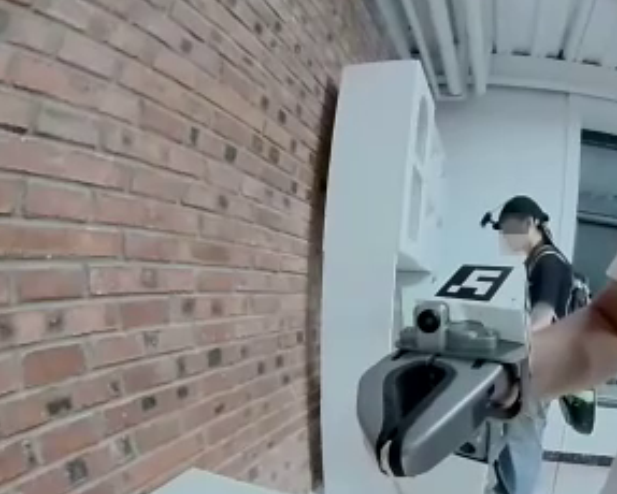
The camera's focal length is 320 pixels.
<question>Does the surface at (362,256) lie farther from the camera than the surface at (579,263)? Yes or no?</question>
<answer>no</answer>
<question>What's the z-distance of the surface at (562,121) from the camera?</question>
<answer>approximately 193.2 centimeters</answer>
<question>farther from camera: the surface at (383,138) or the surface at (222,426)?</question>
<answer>the surface at (383,138)</answer>
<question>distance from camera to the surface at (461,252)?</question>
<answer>approximately 207.1 centimeters</answer>
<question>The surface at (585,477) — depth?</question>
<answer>approximately 118.1 centimeters</answer>
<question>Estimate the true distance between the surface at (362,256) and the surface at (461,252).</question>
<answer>approximately 131.0 centimeters</answer>
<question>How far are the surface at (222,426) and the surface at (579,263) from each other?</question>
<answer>approximately 239.2 centimeters</answer>
